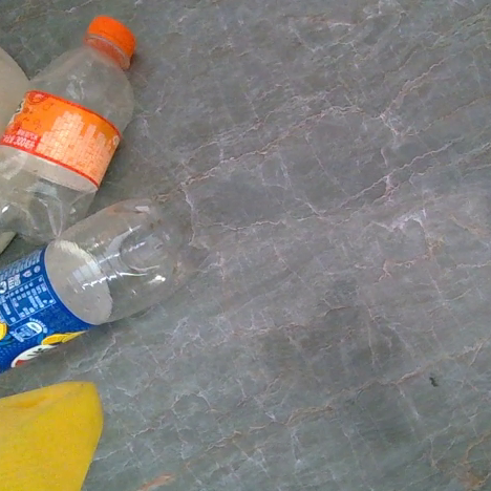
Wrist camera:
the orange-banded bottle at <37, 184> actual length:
15.6 centimetres
